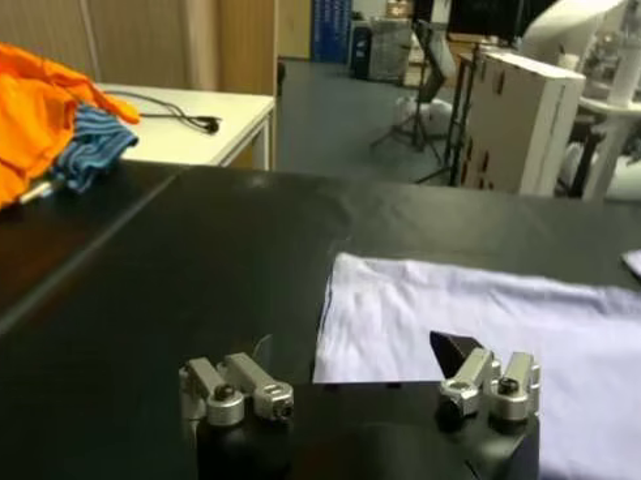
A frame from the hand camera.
Prompt: I'd like the distance from the camera to the spot at <623, 346>.
Options: 4 centimeters | 17 centimeters | 35 centimeters | 8 centimeters
Response: 35 centimeters

Prompt: Of the spot at <21, 112> and the spot at <407, 356>, is the latter farther from the camera?
Options: Yes | No
Response: No

Prompt: Judge whether the spot at <407, 116> lies more than 800 centimeters away from the camera.
Options: No | Yes
Response: No

Prompt: Compute the depth of the spot at <627, 118> in camera coordinates.
Options: 124 centimeters | 58 centimeters | 265 centimeters | 27 centimeters
Response: 124 centimeters

Prompt: Which lies at a shorter distance from the camera: the spot at <477, 168> or the spot at <178, 209>?
Options: the spot at <477, 168> | the spot at <178, 209>
Response: the spot at <178, 209>

